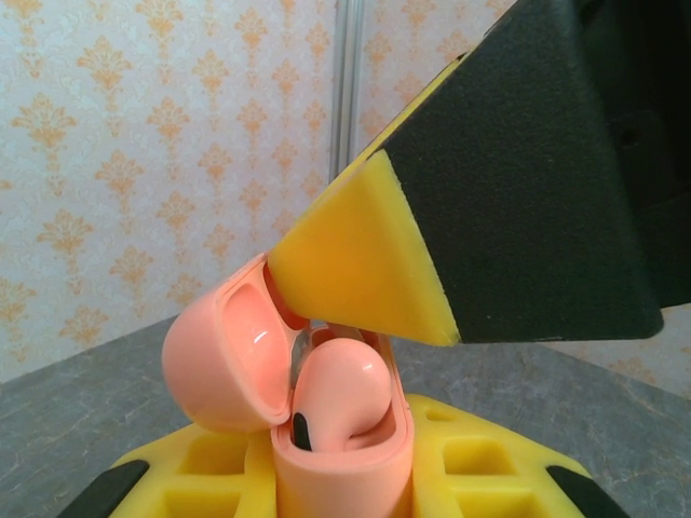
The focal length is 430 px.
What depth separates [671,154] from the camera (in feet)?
0.22

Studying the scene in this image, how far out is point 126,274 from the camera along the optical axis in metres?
0.57

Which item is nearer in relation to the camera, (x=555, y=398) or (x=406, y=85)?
(x=555, y=398)

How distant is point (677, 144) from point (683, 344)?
2.182ft

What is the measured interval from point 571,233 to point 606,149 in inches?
0.51

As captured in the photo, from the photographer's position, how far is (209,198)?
63.9 cm

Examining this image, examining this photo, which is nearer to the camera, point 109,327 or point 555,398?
point 555,398

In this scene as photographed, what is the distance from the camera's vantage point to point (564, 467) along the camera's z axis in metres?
0.06

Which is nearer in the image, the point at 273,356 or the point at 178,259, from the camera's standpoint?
the point at 273,356

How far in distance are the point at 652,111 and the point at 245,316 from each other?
72 mm

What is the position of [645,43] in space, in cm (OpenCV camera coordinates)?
(4.6, -3.3, 6.4)

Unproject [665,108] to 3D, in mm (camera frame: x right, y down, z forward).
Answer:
(51, -24, 65)

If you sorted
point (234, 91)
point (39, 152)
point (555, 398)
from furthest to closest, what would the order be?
point (234, 91), point (555, 398), point (39, 152)

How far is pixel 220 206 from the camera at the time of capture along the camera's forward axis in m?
0.66

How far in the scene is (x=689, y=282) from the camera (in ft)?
0.23

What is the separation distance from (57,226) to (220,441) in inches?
20.58

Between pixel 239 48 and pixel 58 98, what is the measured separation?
25.6cm

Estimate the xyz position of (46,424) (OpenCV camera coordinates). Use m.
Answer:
(-0.299, 0.168, 0.429)

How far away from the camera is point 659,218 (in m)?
0.07

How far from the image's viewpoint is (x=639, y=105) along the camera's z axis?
66mm

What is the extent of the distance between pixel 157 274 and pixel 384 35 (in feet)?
1.77

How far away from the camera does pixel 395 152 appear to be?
0.207 ft

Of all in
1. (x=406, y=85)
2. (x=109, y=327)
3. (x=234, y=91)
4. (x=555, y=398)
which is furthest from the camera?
(x=406, y=85)
